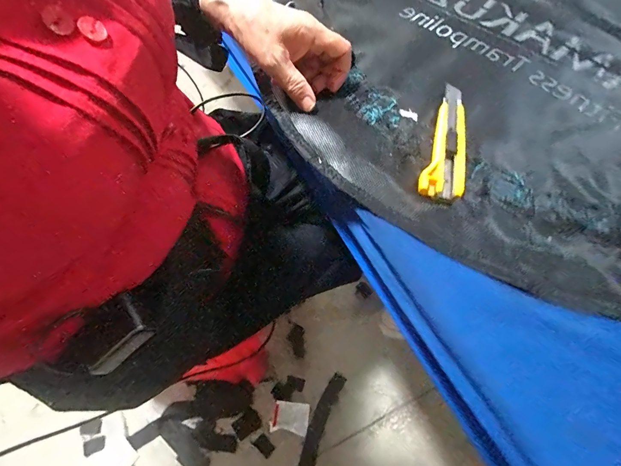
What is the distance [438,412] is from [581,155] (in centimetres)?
76.9

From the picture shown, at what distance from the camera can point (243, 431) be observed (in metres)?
0.838

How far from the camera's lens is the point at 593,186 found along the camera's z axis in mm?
330

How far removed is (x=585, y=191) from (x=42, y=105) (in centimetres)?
44.6

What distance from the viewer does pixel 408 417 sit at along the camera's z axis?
0.867 metres

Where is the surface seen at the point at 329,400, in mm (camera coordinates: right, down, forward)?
(53, 466, 878)

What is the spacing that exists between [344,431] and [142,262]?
0.778 meters

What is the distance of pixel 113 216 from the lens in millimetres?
282

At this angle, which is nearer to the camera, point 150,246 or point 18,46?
point 18,46

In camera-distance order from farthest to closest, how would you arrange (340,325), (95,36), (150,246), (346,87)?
(340,325), (346,87), (150,246), (95,36)

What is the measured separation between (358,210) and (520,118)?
0.255m

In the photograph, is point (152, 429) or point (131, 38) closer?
point (131, 38)

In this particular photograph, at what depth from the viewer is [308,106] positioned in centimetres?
35.4

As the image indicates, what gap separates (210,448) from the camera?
0.817 metres

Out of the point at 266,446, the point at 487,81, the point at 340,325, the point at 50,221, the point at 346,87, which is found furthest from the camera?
the point at 340,325

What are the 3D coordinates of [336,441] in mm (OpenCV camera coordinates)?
(69, 548, 831)

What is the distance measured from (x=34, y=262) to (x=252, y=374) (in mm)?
747

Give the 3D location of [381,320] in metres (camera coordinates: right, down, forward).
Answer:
(0.184, 0.226, 0.816)

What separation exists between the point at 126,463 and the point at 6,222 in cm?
84.0

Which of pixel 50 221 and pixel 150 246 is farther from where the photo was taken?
pixel 150 246

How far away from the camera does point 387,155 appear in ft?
1.134

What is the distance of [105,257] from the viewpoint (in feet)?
0.940

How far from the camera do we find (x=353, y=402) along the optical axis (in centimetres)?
88.0
